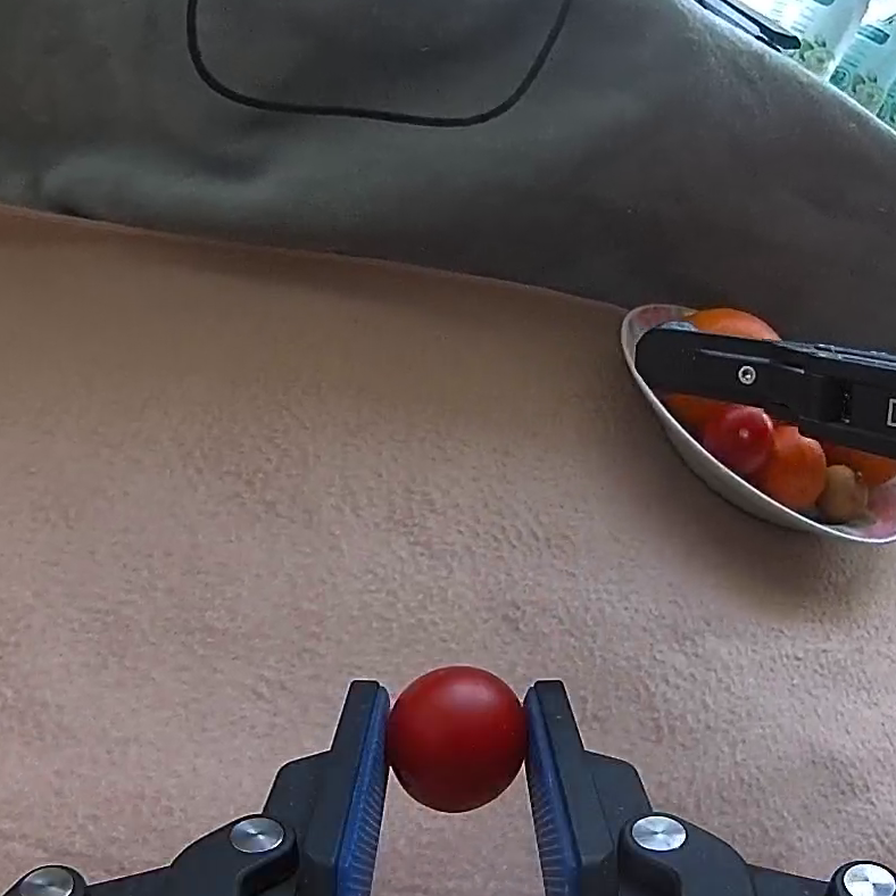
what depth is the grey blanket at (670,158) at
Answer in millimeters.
298 mm
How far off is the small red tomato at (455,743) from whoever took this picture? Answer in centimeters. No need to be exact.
11 cm
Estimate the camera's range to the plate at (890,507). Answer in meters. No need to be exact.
0.31 m
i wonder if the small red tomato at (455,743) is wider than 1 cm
Yep
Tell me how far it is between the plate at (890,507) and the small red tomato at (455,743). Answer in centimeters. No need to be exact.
30 cm
